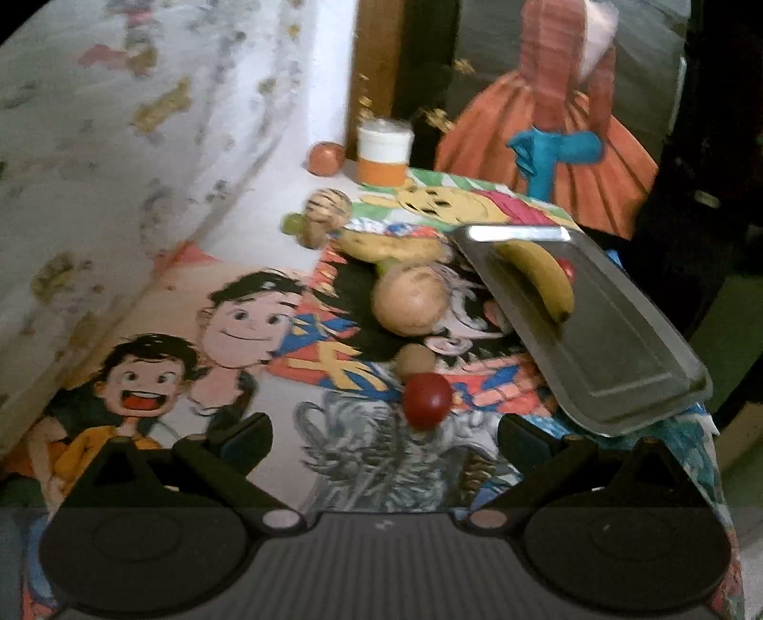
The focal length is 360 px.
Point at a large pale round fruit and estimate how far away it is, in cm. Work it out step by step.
Pixel: (409, 300)
Edge pixels: (371, 299), (448, 302)
Size in the image = √((448 - 371)² + (302 - 299)²) = 77 px
True size ≈ 5.2 cm
Distance = focal length × true size / size in the image = 360 × 5.2 / 77 = 24.3 cm
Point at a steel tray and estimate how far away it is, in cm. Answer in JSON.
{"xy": [620, 344], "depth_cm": 27.5}
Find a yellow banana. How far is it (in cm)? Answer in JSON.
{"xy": [544, 276], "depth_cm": 29.9}
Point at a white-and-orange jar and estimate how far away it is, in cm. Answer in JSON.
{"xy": [385, 152], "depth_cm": 47.2}
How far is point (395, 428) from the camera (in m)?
0.193
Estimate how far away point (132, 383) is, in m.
0.186
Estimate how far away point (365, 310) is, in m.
0.277
